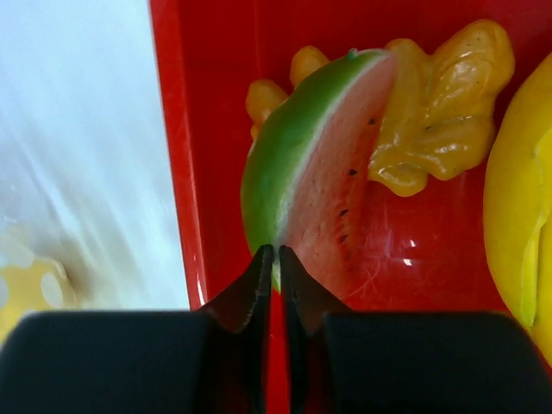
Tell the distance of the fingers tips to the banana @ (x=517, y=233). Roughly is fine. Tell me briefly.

Straight-line range from the fingertips to the banana @ (x=517, y=233): 10 centimetres.

